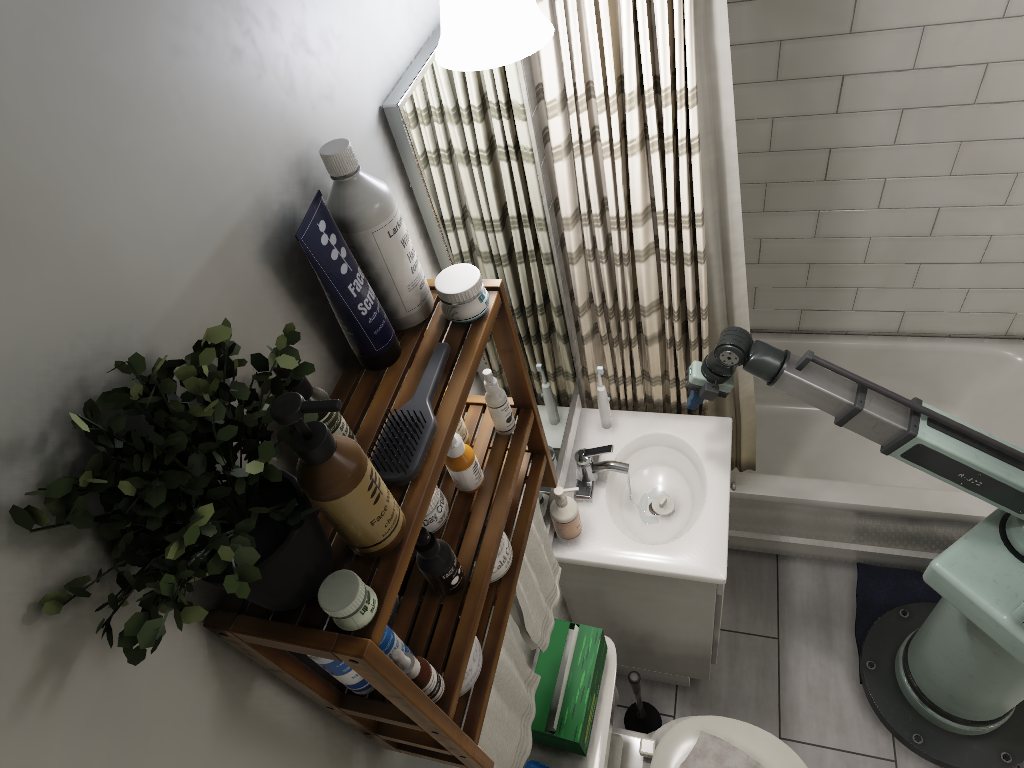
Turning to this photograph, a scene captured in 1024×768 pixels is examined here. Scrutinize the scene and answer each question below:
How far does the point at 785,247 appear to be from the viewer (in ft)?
7.32

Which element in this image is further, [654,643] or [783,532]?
[783,532]

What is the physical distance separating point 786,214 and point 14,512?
2.22 metres

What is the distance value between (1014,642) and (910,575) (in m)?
0.99

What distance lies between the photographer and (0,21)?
0.36 metres

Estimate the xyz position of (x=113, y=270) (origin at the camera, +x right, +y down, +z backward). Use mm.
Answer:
(-268, -76, -437)

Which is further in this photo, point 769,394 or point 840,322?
point 769,394

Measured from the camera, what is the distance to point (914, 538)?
209.9cm

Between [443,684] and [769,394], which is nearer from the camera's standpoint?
[443,684]

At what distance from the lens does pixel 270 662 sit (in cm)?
57.9

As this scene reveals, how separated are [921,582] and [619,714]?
110.6 cm

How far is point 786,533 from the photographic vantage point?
2.26m

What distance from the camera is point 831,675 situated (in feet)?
6.77

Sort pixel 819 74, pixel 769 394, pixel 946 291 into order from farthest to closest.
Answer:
pixel 769 394, pixel 946 291, pixel 819 74

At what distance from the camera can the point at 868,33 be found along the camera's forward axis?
1.68 metres

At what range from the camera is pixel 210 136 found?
20.15 inches

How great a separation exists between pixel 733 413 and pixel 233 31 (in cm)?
177.8

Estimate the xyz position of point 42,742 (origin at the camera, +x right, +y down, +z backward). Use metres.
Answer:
(-0.294, 0.224, -0.407)

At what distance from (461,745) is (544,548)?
1.519ft

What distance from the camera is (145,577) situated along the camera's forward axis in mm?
412

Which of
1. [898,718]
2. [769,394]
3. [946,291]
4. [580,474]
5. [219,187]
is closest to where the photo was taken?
[219,187]

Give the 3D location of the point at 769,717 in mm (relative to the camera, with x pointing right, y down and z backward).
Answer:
(802, 1038, -2023)

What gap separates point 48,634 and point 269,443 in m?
0.17
